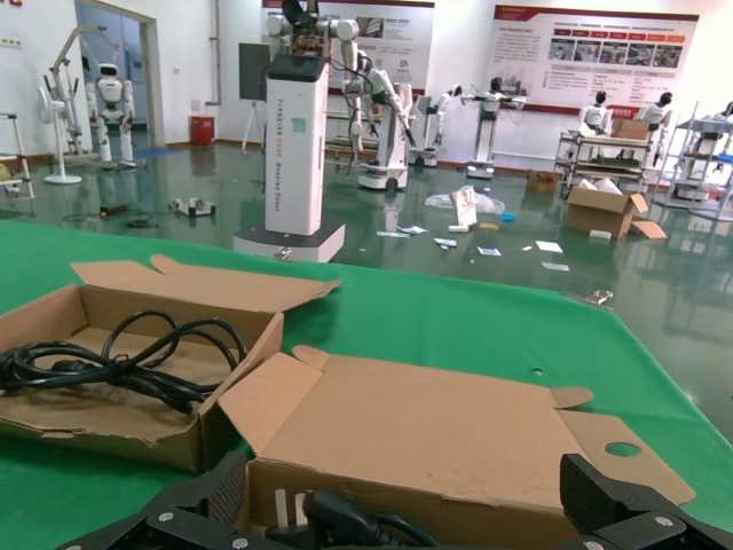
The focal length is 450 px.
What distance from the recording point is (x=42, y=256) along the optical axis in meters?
0.718

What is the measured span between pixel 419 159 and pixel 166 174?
138.29 inches

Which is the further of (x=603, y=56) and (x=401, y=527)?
(x=603, y=56)

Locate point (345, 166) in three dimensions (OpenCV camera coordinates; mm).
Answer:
(-321, -1503, 6088)

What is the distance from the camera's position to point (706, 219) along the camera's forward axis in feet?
18.201

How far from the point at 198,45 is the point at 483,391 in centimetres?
746.0

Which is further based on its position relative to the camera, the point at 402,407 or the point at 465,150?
the point at 465,150

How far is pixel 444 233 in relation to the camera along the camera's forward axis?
4.058 metres

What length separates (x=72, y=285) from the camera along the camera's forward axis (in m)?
0.504

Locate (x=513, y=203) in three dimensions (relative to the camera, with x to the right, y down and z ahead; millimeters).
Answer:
(1777, -912, 5506)

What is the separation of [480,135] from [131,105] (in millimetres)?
4645

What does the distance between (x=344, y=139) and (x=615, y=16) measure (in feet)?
12.847

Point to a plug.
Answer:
(315, 516)

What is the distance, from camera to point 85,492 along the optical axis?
0.313 metres

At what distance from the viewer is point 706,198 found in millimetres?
5808

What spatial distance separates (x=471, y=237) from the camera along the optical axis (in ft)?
13.043

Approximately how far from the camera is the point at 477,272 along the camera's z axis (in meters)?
3.205

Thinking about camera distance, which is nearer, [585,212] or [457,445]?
[457,445]
